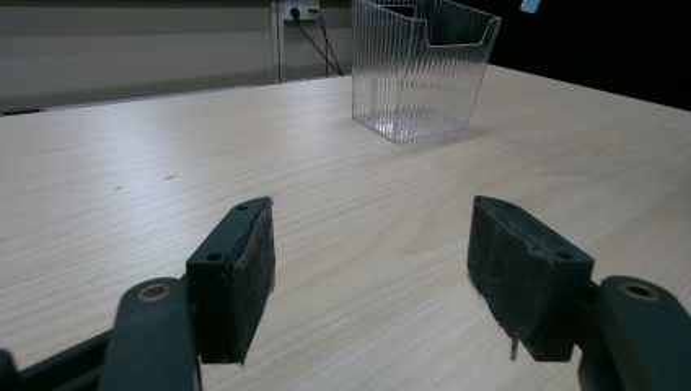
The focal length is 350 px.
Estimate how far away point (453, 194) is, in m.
0.253
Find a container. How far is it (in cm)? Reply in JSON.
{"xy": [419, 65], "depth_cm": 28.8}
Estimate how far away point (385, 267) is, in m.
0.185
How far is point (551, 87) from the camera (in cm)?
52.6
